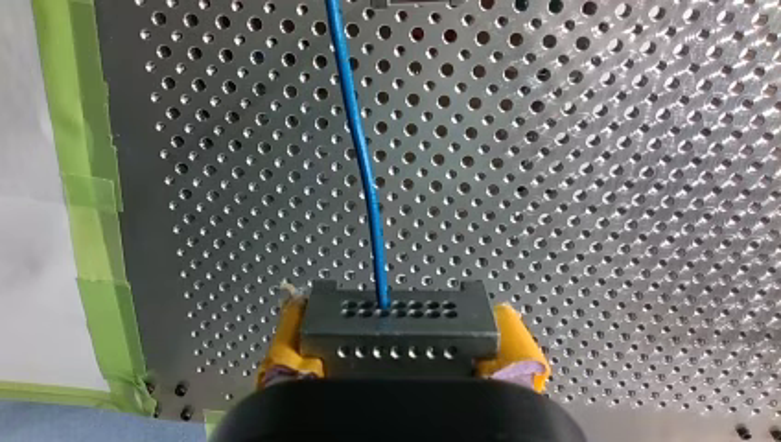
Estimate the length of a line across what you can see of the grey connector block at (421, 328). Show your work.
Actual size ≈ 4.5 cm
Edges: (299, 328), (496, 328)
Size in the image = 496 - 299 = 197 px
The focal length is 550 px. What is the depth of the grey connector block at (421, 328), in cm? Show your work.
Distance from the camera = focal length * actual size / size in the image = 550 * 4.5 / 197 = 12.6 cm
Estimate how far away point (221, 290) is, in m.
0.445
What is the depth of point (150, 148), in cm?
38.8
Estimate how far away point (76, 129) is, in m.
0.384
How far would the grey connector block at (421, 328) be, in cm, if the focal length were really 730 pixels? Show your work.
Distance from the camera = focal length * actual size / size in the image = 730 * 4.5 / 197 = 16.7 cm
